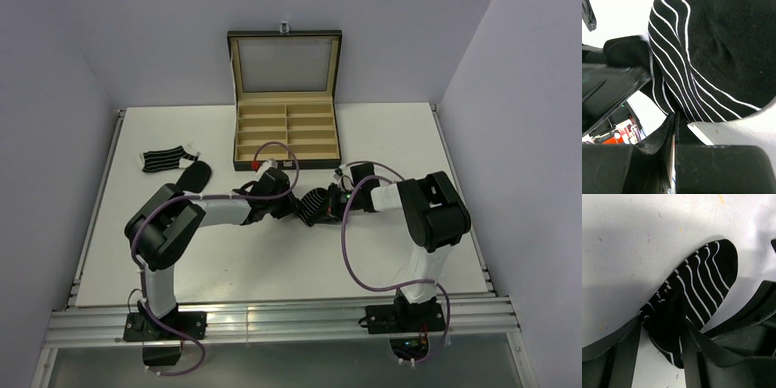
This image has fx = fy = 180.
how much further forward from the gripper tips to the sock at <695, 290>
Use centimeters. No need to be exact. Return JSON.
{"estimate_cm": 3}
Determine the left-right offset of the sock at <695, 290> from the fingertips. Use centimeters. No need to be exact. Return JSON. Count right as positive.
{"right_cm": 3}
